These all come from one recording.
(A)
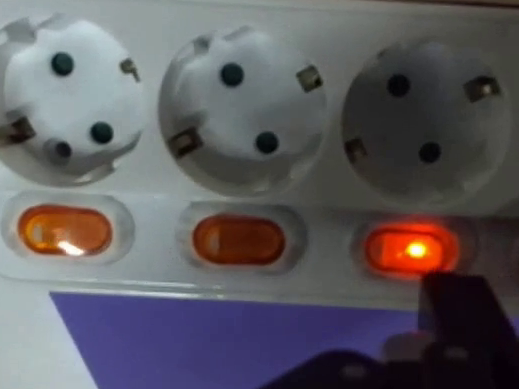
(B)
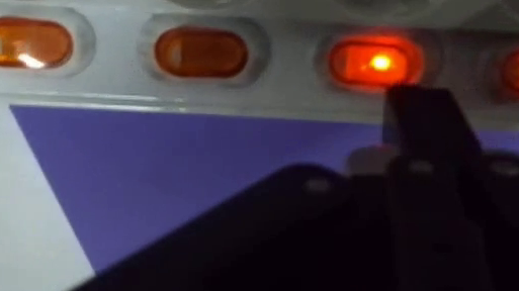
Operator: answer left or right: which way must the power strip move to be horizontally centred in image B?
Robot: left
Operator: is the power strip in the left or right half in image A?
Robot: right
